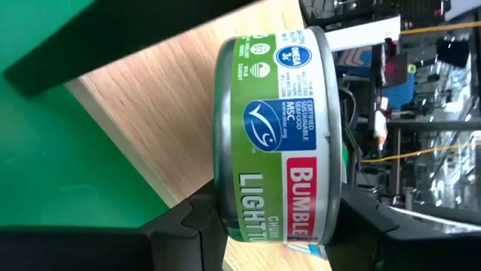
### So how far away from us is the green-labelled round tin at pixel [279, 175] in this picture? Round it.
7 centimetres

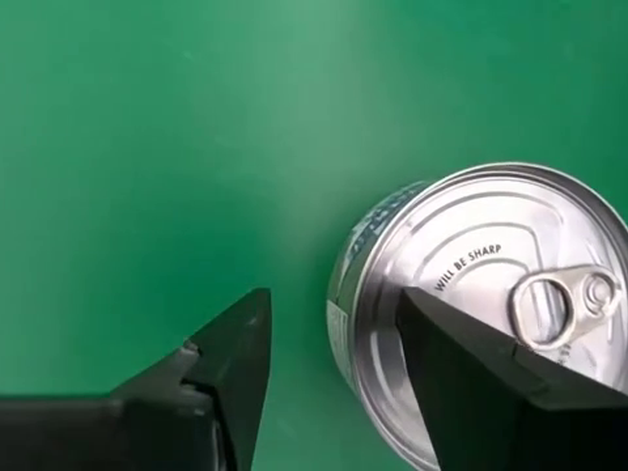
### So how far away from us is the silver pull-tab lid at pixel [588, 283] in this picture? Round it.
11 centimetres

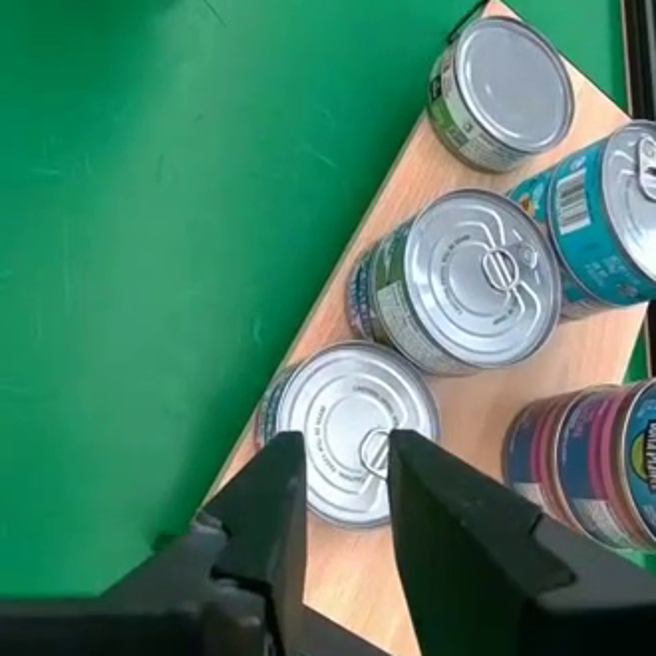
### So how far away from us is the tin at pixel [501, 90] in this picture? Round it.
36 centimetres

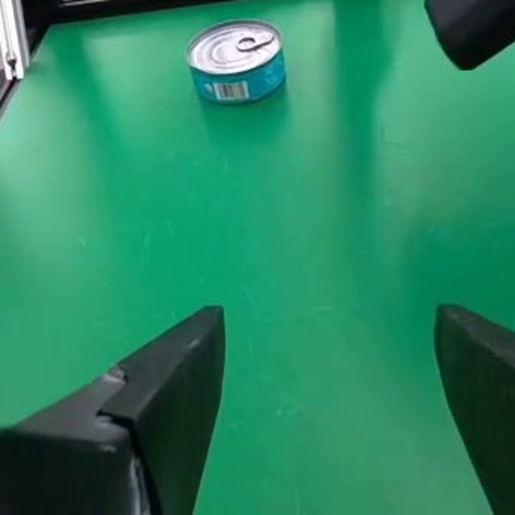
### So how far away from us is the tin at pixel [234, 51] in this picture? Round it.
41 centimetres

